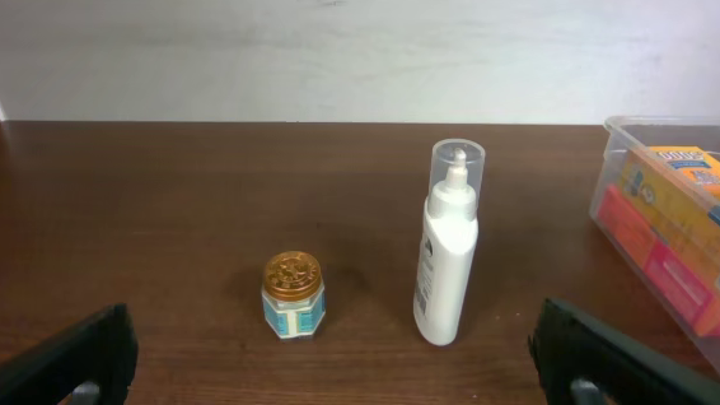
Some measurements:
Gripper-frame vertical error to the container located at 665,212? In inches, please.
3.6 inches down.
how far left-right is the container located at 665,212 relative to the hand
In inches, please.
9.9 inches to the right.
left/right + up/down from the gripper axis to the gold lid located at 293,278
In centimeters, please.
3.0 centimeters to the left, 10.9 centimeters down.
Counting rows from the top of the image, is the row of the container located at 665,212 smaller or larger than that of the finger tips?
Smaller.
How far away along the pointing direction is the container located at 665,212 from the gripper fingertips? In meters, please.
0.201 meters.
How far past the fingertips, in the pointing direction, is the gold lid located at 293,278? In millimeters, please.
146 millimeters.
